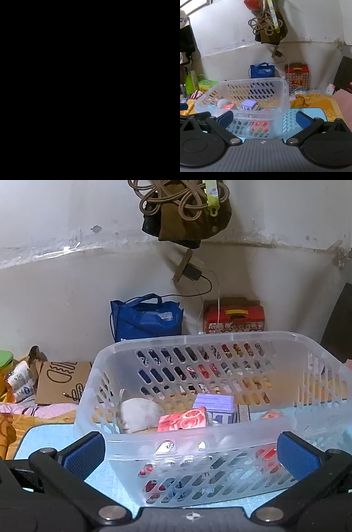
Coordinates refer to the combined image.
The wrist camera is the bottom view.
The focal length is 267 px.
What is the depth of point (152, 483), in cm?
24.3
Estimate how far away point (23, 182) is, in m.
0.655
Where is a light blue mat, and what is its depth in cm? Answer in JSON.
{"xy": [48, 434], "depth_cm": 36.5}
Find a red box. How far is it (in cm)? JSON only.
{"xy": [233, 317], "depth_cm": 109.9}
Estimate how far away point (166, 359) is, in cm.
36.0
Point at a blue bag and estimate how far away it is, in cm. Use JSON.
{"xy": [148, 317], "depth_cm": 92.3}
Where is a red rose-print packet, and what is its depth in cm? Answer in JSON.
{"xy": [183, 419], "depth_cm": 28.1}
